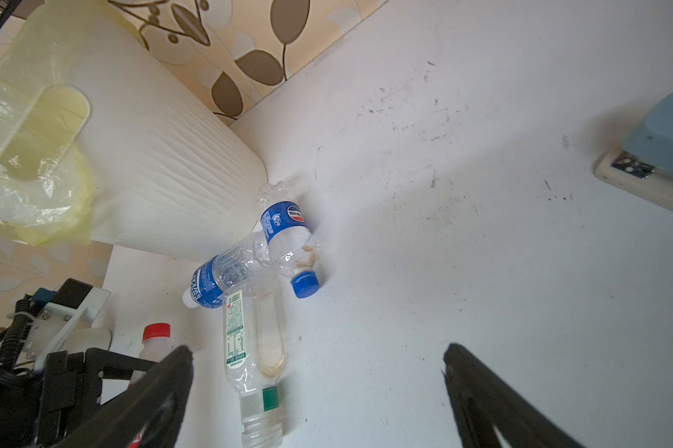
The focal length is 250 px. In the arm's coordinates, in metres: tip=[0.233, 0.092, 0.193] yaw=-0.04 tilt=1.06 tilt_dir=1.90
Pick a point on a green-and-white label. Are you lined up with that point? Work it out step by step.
Green-and-white label: pixel (233, 312)
Spot straight below the gripper: (427, 363)
Offset right in the image ≈ -0.200 m
Offset up in the image ≈ 0.049 m
Image right, in the arm's axes = (cos(yaw), sin(yaw)) = (cos(-0.04), sin(-0.04)) = (0.999, -0.040)
Image up, in the arm's axes = (-sin(yaw), cos(yaw)) = (0.040, 0.999)
Move = offset right * image right + offset up * image up = -0.200 * (0.999, -0.040) + 0.049 * (0.040, 0.999) = (-0.198, 0.057) m
New position = tip + move = (0.233, 0.092) + (-0.198, 0.057) = (0.035, 0.149) m
Length of the move = sqrt((-0.198)^2 + 0.057^2) = 0.206 m
Lined up (within 0.02 m)? 0.206 >= 0.02, so no
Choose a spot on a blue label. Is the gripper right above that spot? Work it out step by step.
Blue label: pixel (284, 216)
Spot straight below the gripper: (427, 363)
Offset right in the image ≈ -0.134 m
Offset up in the image ≈ 0.155 m
Image right, in the arm's axes = (cos(yaw), sin(yaw)) = (cos(-0.04), sin(-0.04)) = (0.999, -0.040)
Image up, in the arm's axes = (-sin(yaw), cos(yaw)) = (0.040, 0.999)
Move = offset right * image right + offset up * image up = -0.134 * (0.999, -0.040) + 0.155 * (0.040, 0.999) = (-0.128, 0.160) m
New position = tip + move = (0.233, 0.092) + (-0.128, 0.160) = (0.105, 0.252) m
Length of the move = sqrt((-0.128)^2 + 0.160^2) = 0.205 m
Lined up (within 0.02 m)? 0.205 >= 0.02, so no
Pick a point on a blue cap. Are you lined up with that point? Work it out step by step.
Blue cap: pixel (304, 282)
Spot straight below the gripper: (427, 363)
Offset right in the image ≈ -0.113 m
Offset up in the image ≈ 0.076 m
Image right, in the arm's axes = (cos(yaw), sin(yaw)) = (cos(-0.04), sin(-0.04)) = (0.999, -0.040)
Image up, in the arm's axes = (-sin(yaw), cos(yaw)) = (0.040, 0.999)
Move = offset right * image right + offset up * image up = -0.113 * (0.999, -0.040) + 0.076 * (0.040, 0.999) = (-0.110, 0.080) m
New position = tip + move = (0.233, 0.092) + (-0.110, 0.080) = (0.123, 0.172) m
Length of the move = sqrt((-0.110)^2 + 0.080^2) = 0.136 m
Lined up (within 0.02 m)? 0.136 >= 0.02, so no
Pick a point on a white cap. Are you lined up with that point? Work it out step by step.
White cap: pixel (188, 301)
Spot straight below the gripper: (427, 363)
Offset right in the image ≈ -0.323 m
Offset up in the image ≈ 0.075 m
Image right, in the arm's axes = (cos(yaw), sin(yaw)) = (cos(-0.04), sin(-0.04)) = (0.999, -0.040)
Image up, in the arm's axes = (-sin(yaw), cos(yaw)) = (0.040, 0.999)
Move = offset right * image right + offset up * image up = -0.323 * (0.999, -0.040) + 0.075 * (0.040, 0.999) = (-0.320, 0.088) m
New position = tip + move = (0.233, 0.092) + (-0.320, 0.088) = (-0.087, 0.180) m
Length of the move = sqrt((-0.320)^2 + 0.088^2) = 0.332 m
Lined up (within 0.02 m)? 0.332 >= 0.02, so no
